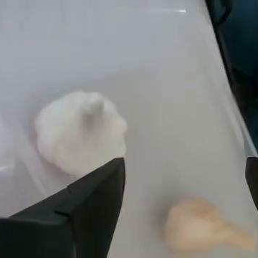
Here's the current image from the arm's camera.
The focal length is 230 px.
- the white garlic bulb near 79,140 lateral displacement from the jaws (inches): 2.8 to the left
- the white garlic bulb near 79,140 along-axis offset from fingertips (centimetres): 5.8
